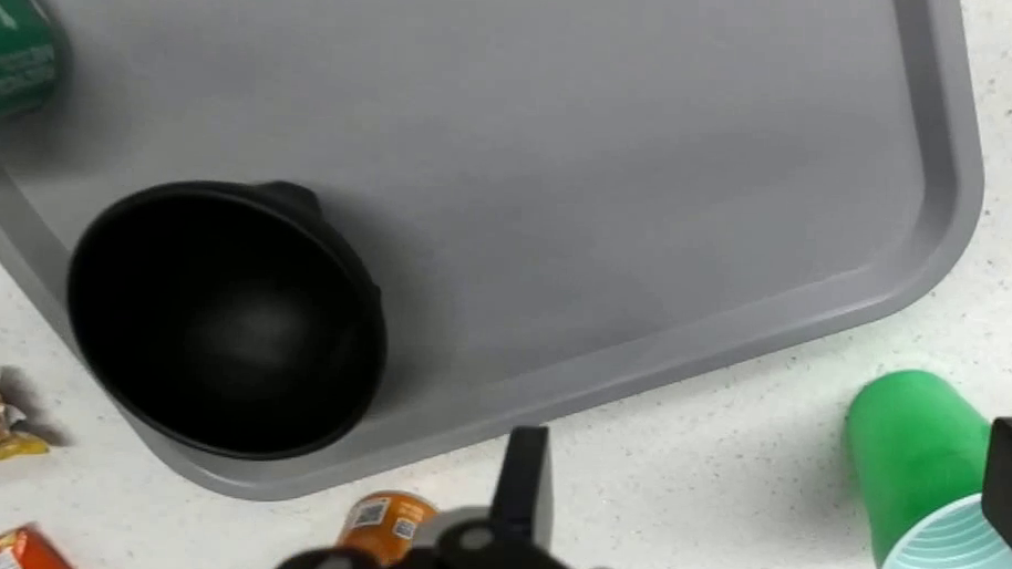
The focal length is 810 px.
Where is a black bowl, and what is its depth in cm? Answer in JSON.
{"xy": [229, 321], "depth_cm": 36.7}
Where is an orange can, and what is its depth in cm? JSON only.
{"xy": [386, 525], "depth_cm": 41.6}
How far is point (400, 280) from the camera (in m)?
0.38
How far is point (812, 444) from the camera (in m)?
0.43
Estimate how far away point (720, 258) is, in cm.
37.3
